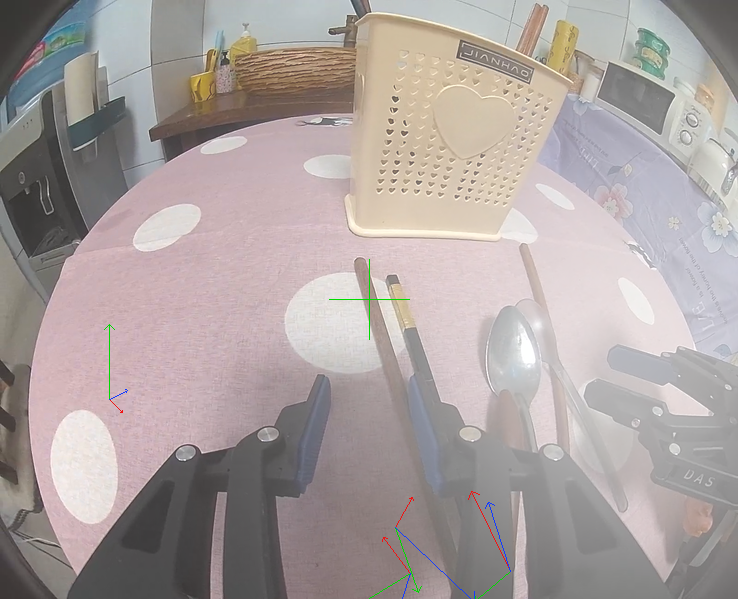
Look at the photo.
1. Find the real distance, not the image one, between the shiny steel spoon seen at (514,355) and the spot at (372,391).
3.0 inches.
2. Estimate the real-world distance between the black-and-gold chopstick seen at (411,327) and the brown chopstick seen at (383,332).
0.6 inches.
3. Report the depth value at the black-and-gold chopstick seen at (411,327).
5.9 inches.
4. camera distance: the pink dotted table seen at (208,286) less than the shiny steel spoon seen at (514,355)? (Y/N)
N.
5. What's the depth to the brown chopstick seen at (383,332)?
5.9 inches.
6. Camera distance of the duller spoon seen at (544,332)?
6.0 inches.
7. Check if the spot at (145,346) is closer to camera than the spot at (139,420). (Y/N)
N.
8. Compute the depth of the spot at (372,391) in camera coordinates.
5.2 inches.
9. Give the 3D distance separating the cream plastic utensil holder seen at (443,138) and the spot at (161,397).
8.5 inches.
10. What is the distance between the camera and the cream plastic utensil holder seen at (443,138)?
5.7 inches.
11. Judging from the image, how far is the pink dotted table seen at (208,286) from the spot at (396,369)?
4.9 inches.
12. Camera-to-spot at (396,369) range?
5.4 inches.
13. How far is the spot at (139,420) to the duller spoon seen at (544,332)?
9.4 inches.
